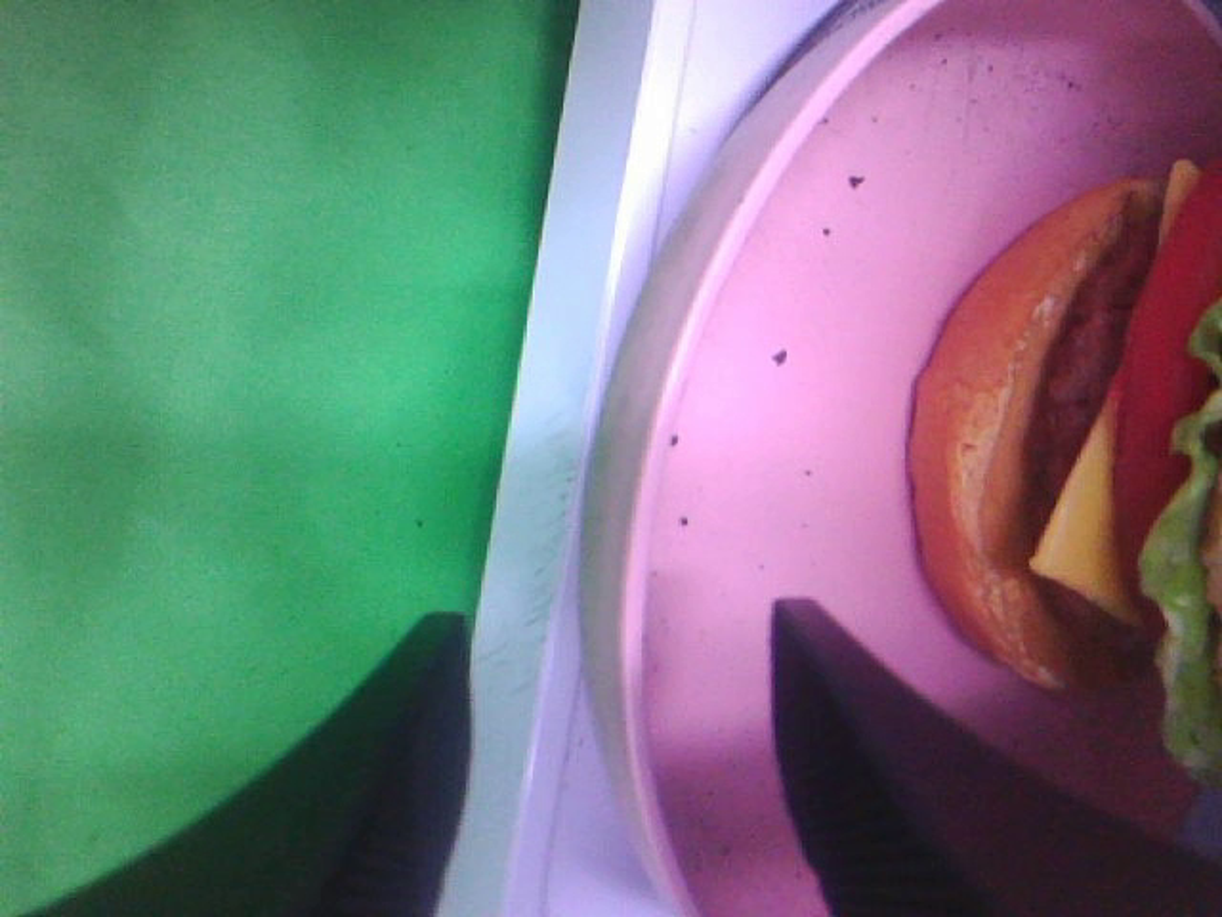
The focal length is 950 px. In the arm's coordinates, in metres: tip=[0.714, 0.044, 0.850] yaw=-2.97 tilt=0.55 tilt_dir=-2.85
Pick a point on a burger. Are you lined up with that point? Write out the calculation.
Burger: at (1089, 419)
Going straight down, the gripper lands at: (369, 488)
Offset right in the picture: about 0.097 m
Offset up in the picture: about 0.024 m
Picture right, in the arm's axes = (cos(yaw), sin(yaw)) = (cos(-2.97), sin(-2.97)) = (-0.985, -0.171)
Picture up, in the arm's axes = (-sin(yaw), cos(yaw)) = (0.171, -0.985)
Move = offset right * picture right + offset up * picture up = 0.097 * (-0.985, -0.171) + 0.024 * (0.171, -0.985) = (-0.091, -0.040) m
New position = tip + move = (0.714, 0.044) + (-0.091, -0.040) = (0.623, 0.004) m
Length of the move = sqrt((-0.091)^2 + (-0.040)^2) = 0.099 m
Lined up (within 0.02 m)? 0.099 >= 0.02, so no
